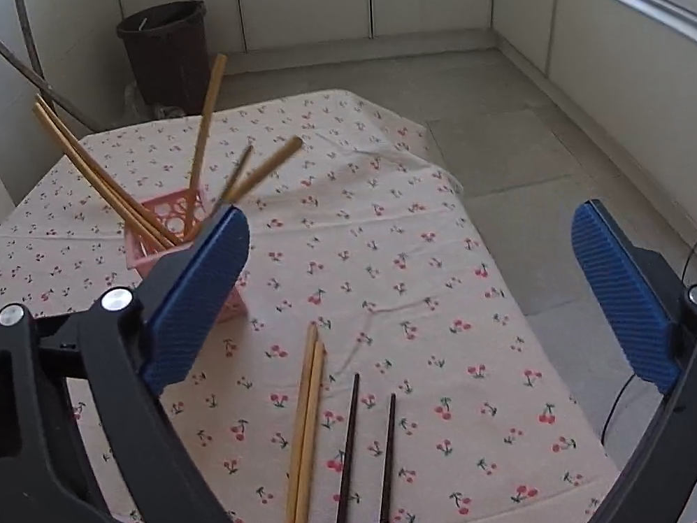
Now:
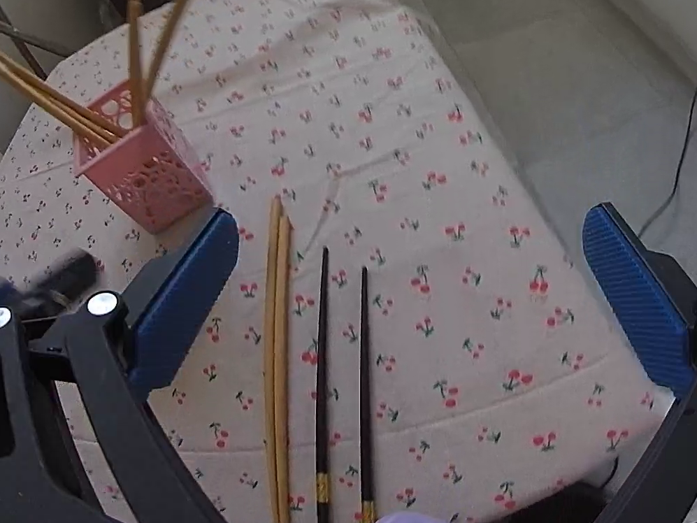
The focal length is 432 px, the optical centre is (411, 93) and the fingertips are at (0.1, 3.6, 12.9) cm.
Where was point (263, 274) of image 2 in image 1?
[295, 389]
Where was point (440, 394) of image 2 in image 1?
[455, 503]
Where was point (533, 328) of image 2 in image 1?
[540, 453]
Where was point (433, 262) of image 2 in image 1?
[455, 395]
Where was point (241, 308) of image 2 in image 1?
[270, 415]
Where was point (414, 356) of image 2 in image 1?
[433, 471]
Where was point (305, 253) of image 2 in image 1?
[337, 376]
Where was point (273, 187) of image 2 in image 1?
[309, 314]
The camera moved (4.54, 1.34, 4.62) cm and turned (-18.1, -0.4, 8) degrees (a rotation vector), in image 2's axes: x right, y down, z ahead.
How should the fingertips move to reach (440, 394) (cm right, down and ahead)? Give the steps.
Match in image 1: (455, 503)
Lens distortion: too large to triangulate
Depth: about 20.9 cm
Right of the camera: about 1.7 cm
Down from the camera: about 17.8 cm
Offset = (right, down, depth) - fingertips = (1.7, 17.8, 20.9) - (0.1, 3.6, 12.9) = (1.6, 14.2, 8.0) cm
Between the fingers? no
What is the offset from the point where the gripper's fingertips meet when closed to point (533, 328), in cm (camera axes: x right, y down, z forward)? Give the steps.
Match in image 1: (540, 453)
Lens distortion: too large to triangulate
Depth: about 22.9 cm
Right of the camera: about 7.5 cm
Down from the camera: about 14.5 cm
Offset = (right, down, depth) - fingertips = (7.5, 14.5, 22.9) - (0.1, 3.6, 12.9) = (7.4, 10.9, 10.0) cm
Between the fingers? no
